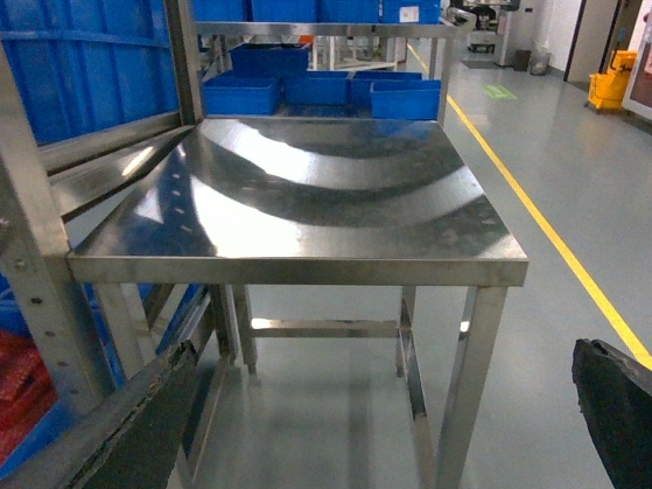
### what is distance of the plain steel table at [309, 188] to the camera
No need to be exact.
74 centimetres

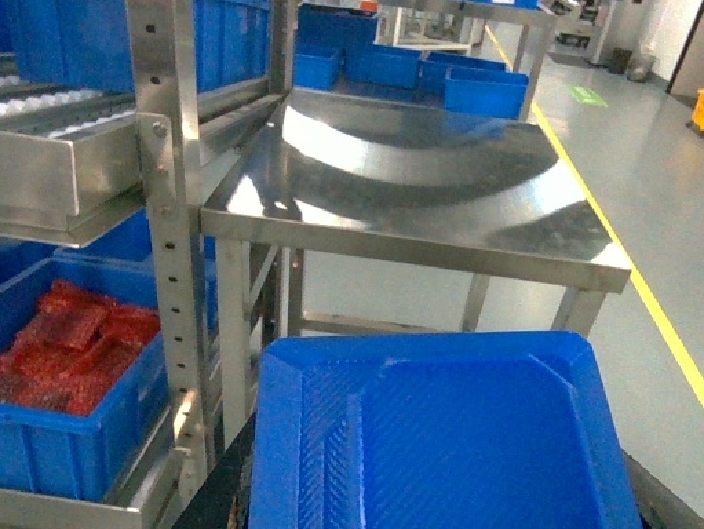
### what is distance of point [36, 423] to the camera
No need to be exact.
72 centimetres

